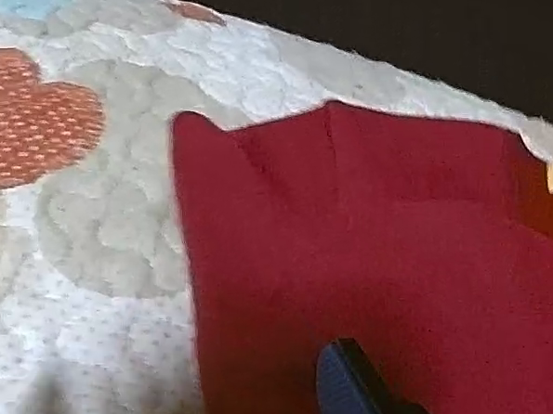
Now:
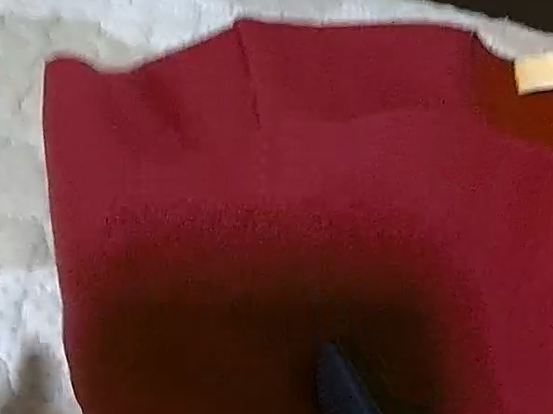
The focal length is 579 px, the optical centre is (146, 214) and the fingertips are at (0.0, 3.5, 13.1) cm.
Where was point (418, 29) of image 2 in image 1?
[472, 126]
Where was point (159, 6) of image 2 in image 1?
[250, 73]
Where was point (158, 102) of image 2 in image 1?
[260, 165]
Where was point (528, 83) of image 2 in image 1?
out of view
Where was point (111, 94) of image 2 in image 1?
[226, 152]
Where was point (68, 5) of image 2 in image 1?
[169, 60]
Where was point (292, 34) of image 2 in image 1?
[370, 118]
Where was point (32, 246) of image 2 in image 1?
[141, 278]
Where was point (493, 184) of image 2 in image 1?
[525, 274]
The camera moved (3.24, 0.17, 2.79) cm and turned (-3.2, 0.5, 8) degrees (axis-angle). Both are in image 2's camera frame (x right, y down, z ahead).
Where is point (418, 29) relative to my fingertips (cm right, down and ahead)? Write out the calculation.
Same point in image 1: (472, 126)
Lens distortion: too large to triangulate
Depth ≈ 22.2 cm
Right of the camera ≈ 11.8 cm
Down from the camera ≈ -8.1 cm
Offset = (right, down, depth) − fingertips = (11.8, -8.1, 22.2) − (0.0, 3.5, 13.1) = (11.8, -11.6, 9.1) cm
Would the fingertips close on that exact spot? no
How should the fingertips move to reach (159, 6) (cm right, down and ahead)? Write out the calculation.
Same point in image 1: (250, 73)
Lens distortion: small
With the camera's turn undone = (250, 73) rotated by (3.2, -0.5, -8) degrees = (223, 26)
Disparity in x = 223 − 159 = 64 px
Pixels from centre = 223 − 146 = 77 px
Depth = (focal length × move right − pixels from centre × move ahead) ÷ disparity = (579 × 3.24 − 77 × 2.79) ÷ 64 = (1875.96 − 214.83) ÷ 64 = 1661.13 ÷ 64 = 26.0 cm
Right of the camera ≈ 0.6 cm
Down from the camera ≈ -9.8 cm
Offset = (right, down, depth) − fingertips = (0.6, -9.8, 26.0) − (0.0, 3.5, 13.1) = (0.6, -13.3, 12.9) cm
Would the fingertips close on that exact spot? no
